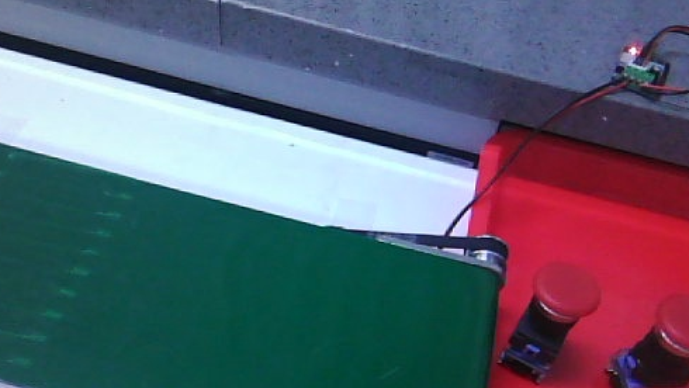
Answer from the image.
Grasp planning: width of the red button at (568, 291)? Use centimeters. Close to 3.6 centimetres.
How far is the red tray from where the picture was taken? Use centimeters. 54.2 centimetres, roughly.
